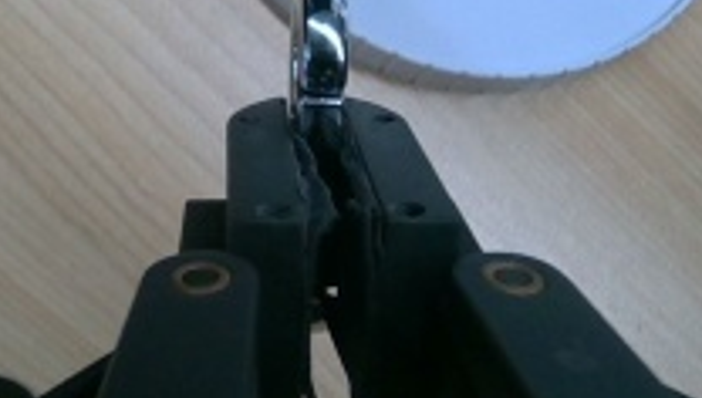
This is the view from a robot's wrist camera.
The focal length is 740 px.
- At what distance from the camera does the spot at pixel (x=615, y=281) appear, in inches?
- 8.9 in
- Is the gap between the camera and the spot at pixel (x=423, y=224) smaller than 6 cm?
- nope
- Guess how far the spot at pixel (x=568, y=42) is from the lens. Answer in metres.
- 0.218 m
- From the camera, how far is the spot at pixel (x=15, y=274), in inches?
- 7.5 in
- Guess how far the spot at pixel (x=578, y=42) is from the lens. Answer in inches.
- 8.6 in
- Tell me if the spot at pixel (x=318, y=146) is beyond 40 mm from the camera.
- yep
